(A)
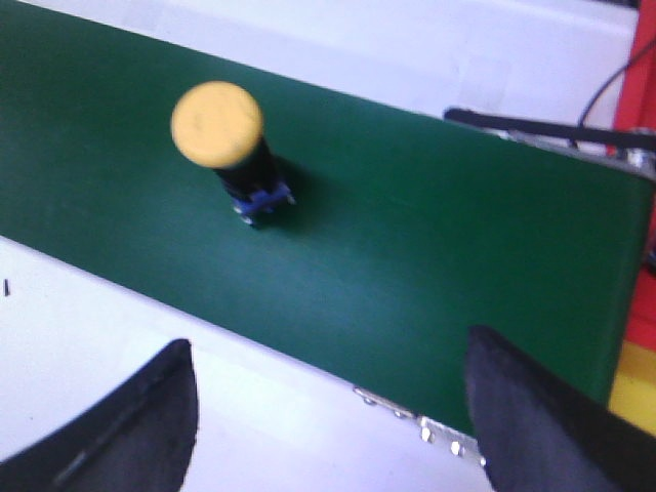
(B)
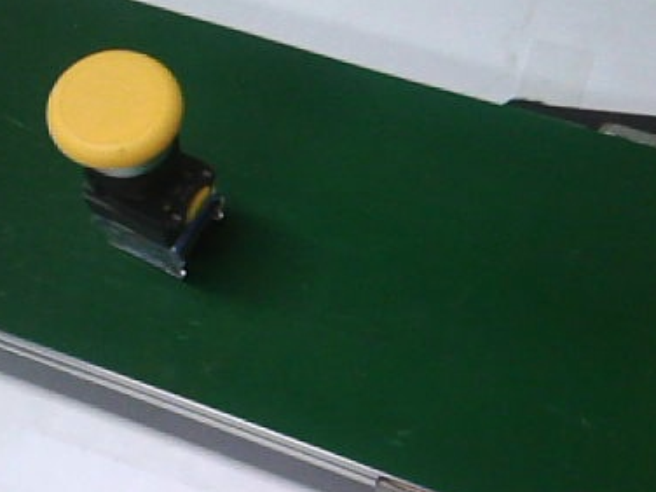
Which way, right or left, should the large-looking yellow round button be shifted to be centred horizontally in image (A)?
Right
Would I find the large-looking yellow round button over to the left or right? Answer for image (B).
Left
